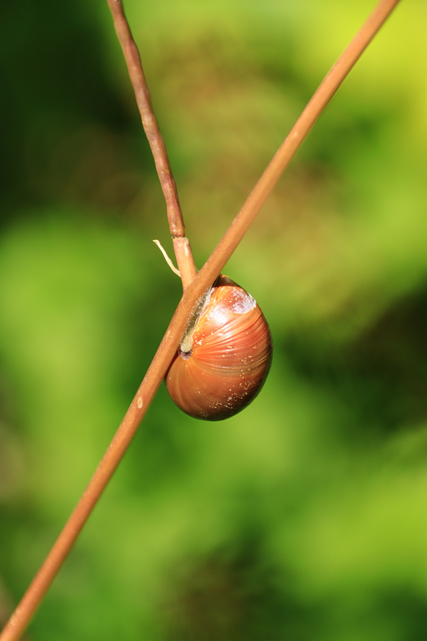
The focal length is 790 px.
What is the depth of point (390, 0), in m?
0.09
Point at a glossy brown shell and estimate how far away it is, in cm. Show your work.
Position in the image: (222, 356)
Endpoints: (200, 418), (245, 291)
Size in the image = √((245 - 200)² + (418 - 291)²) = 135 px
Real size ≈ 1.9 cm
Depth = focal length · real size / size in the image = 790 · 1.9 / 135 = 11.1 cm
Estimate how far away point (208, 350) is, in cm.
11.0
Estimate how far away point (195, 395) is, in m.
0.11
